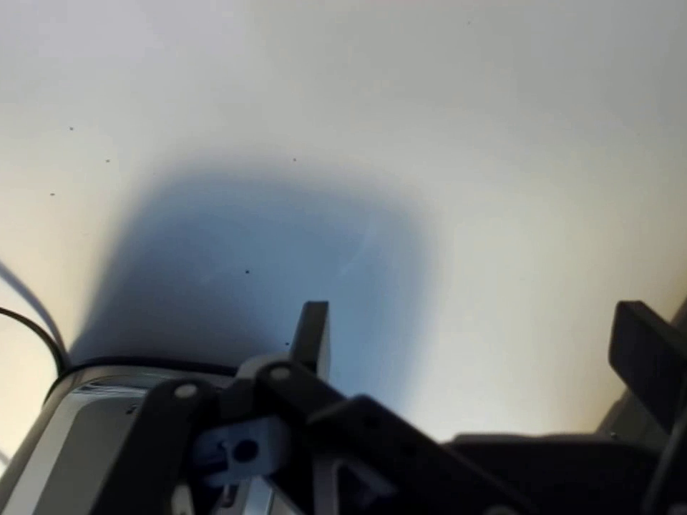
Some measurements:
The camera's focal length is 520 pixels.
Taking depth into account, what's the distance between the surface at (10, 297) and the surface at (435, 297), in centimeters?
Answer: Around 28.7 cm.
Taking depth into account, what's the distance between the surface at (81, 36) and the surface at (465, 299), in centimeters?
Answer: Around 29.5 cm.
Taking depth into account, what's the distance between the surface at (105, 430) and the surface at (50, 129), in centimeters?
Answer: Around 18.1 cm.
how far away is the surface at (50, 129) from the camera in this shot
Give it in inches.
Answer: 12.8 in, roughly.
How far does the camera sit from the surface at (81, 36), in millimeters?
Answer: Estimated at 309 mm.
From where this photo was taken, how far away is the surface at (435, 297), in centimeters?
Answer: I'd estimate 38.0 cm.
